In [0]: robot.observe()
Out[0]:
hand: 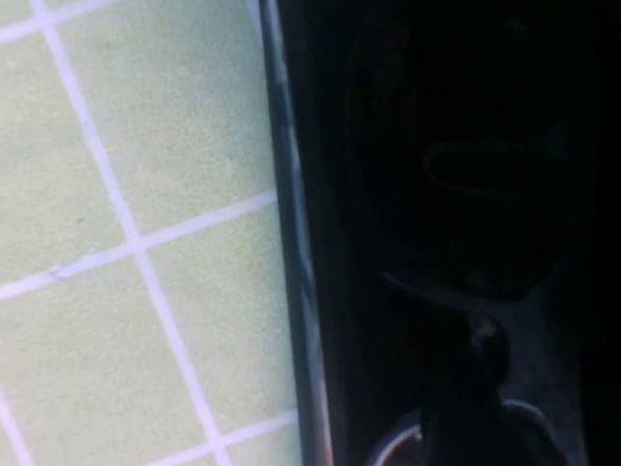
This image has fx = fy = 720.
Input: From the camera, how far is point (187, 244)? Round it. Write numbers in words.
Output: fifteen centimetres
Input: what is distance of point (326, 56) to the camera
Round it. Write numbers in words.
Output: fourteen centimetres
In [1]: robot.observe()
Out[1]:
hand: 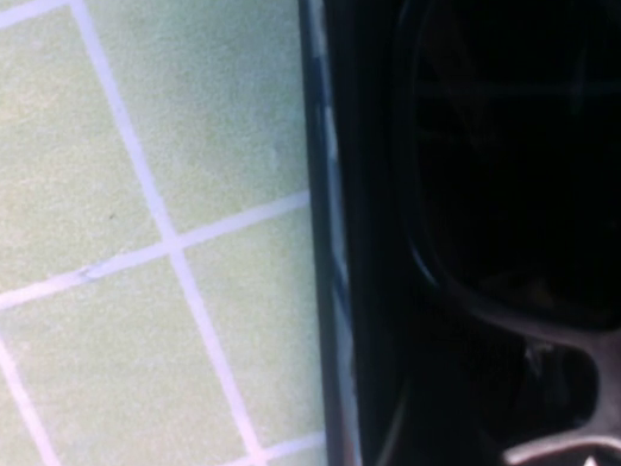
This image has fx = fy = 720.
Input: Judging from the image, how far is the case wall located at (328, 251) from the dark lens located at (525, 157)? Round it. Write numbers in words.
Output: four centimetres
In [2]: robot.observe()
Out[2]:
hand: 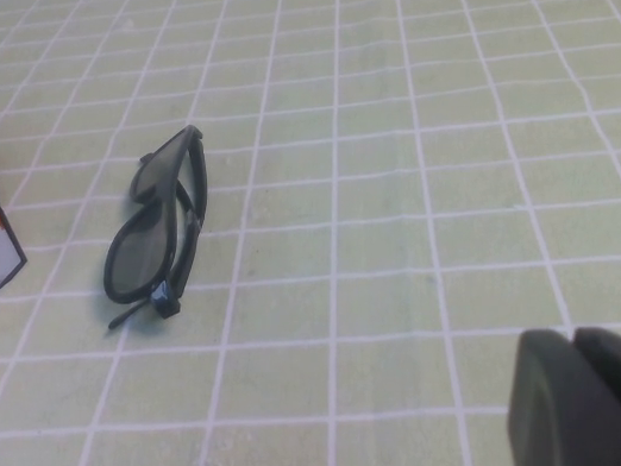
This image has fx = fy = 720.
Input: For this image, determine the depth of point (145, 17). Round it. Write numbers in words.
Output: sixty-four centimetres
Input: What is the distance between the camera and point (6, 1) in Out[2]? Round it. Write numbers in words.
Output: seventy-three centimetres
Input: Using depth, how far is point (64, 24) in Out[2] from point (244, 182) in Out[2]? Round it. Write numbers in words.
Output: thirty-four centimetres
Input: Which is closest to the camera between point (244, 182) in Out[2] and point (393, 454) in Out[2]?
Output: point (393, 454) in Out[2]
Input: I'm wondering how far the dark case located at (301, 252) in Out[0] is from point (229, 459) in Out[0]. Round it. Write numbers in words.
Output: five centimetres
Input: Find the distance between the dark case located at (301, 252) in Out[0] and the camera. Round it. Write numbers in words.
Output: fifteen centimetres
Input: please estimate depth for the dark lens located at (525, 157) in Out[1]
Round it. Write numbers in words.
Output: thirteen centimetres
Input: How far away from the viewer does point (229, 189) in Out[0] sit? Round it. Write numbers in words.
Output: fifteen centimetres
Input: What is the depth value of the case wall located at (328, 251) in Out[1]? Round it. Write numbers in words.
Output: fourteen centimetres
